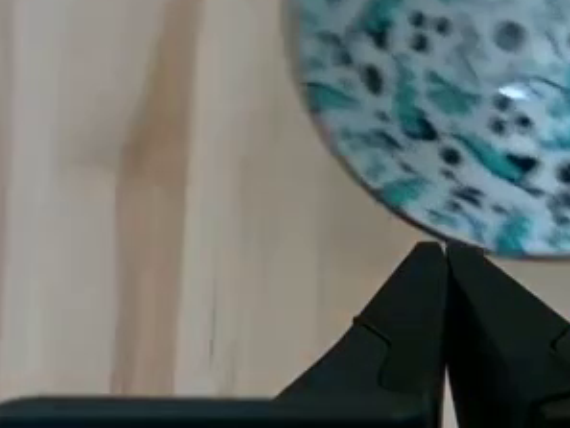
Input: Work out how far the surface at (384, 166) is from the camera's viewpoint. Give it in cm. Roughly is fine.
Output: Close to 15 cm.
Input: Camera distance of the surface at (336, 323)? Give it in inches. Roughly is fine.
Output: 8 in or so.
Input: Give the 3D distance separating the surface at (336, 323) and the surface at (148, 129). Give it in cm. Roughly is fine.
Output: That's roughly 9 cm.
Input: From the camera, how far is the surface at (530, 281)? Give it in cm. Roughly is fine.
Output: Roughly 19 cm from the viewpoint.
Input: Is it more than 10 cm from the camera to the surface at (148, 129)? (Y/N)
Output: Y
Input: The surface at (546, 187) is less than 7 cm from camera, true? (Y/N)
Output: N
